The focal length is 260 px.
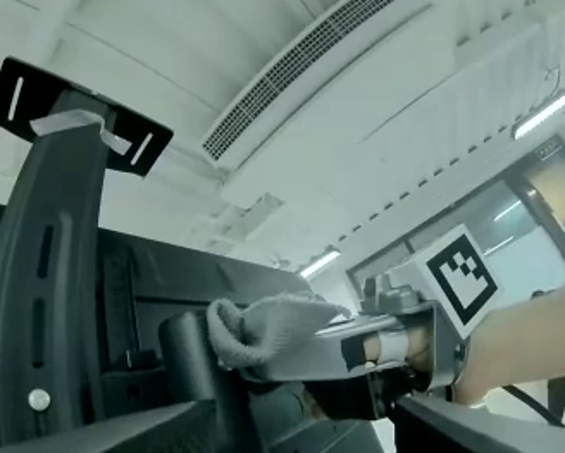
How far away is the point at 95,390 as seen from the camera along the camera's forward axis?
4.83 inches

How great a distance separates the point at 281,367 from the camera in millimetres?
144

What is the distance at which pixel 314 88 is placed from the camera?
4.255 ft

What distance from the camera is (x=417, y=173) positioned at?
2.788 m

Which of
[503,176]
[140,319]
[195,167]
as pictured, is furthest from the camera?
[503,176]

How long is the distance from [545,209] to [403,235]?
192.3cm

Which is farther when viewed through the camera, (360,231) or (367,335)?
(360,231)

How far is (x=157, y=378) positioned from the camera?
6.33 inches

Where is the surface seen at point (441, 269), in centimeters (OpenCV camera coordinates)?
(10.6, 2.6, 15.2)

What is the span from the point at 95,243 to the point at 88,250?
0.036ft

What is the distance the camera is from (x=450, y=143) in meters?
2.501

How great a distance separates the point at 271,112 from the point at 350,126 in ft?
1.683

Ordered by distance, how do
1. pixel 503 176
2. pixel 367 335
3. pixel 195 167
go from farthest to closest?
pixel 503 176 → pixel 195 167 → pixel 367 335

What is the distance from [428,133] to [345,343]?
269.1 centimetres

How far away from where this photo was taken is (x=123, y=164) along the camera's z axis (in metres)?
0.405

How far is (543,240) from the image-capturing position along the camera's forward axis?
2320mm

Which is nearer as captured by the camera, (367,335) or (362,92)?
(367,335)

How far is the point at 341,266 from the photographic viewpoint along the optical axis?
379.5cm

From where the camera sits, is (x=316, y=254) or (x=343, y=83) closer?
(x=343, y=83)

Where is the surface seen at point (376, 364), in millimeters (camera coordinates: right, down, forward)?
(58, 85, 141)

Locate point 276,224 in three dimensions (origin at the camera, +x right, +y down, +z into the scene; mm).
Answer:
(-59, -18, 2514)

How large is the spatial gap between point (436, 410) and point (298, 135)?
1.530 meters

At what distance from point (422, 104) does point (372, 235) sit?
6.961ft
